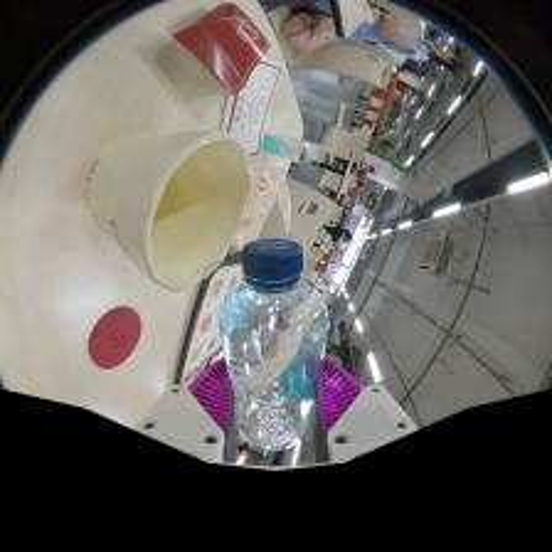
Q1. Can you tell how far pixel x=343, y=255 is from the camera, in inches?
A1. 294.5 in.

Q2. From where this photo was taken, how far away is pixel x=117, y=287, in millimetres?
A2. 174 mm.

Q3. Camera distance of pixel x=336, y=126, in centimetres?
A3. 175.1 cm.

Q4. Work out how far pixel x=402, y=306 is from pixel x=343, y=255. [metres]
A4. 3.241 m.

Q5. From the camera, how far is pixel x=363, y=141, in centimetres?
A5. 175.1 cm.

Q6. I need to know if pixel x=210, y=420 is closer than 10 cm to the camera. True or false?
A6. True.

